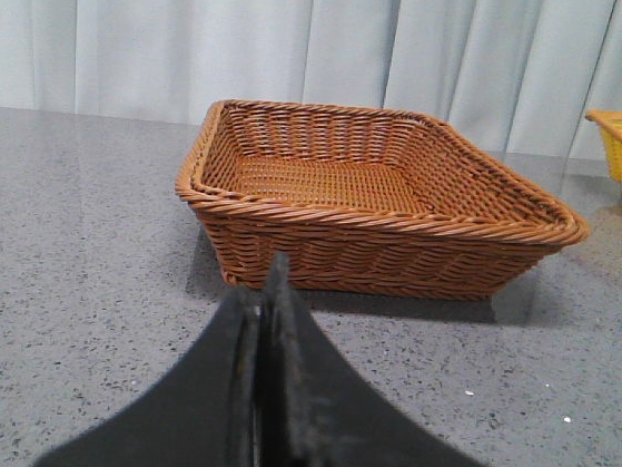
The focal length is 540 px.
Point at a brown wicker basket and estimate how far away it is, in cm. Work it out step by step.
Pixel: (378, 244)
Endpoints: (175, 189), (575, 212)
Span in pixels = √((575 - 175)² + (212 - 189)²) = 401 px
True span ≈ 24.2 cm
Depth = focal length × true span / span in pixels = 540 × 24.2 / 401 = 32.6 cm
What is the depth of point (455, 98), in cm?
77.2
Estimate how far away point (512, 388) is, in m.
0.274
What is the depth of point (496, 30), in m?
0.744
